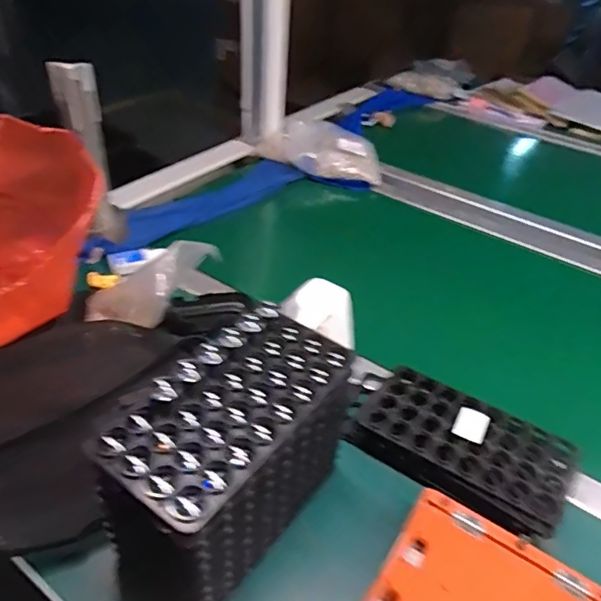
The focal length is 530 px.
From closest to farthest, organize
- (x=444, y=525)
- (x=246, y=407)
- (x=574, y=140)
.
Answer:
(x=246, y=407) < (x=444, y=525) < (x=574, y=140)

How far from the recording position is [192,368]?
0.392 metres

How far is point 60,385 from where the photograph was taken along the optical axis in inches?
21.17

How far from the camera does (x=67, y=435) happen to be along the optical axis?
0.517 metres

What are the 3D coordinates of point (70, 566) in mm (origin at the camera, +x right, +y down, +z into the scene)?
(-189, 218, 436)

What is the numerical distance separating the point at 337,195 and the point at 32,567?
772mm

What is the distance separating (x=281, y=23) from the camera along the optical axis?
1.019 m

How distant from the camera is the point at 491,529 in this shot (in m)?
0.441

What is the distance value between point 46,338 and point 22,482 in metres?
0.153

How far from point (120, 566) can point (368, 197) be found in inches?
29.86

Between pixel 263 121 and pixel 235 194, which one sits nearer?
pixel 235 194

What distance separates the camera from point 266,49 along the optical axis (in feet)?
3.420

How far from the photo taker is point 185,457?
1.156 ft

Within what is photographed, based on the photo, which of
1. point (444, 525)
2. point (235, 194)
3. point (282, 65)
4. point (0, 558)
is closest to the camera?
point (444, 525)

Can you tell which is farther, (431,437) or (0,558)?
(0,558)

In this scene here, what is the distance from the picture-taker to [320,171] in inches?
39.54

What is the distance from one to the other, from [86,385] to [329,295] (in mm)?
262

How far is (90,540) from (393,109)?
1217mm

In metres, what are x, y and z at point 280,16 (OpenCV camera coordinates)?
(-0.039, -0.536, 1.005)

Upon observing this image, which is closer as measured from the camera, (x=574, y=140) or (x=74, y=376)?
(x=74, y=376)

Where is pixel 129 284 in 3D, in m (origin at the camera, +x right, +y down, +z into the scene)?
(-0.200, -0.019, 0.619)

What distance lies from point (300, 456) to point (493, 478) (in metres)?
0.191

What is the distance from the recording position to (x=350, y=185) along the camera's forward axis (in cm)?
101.4
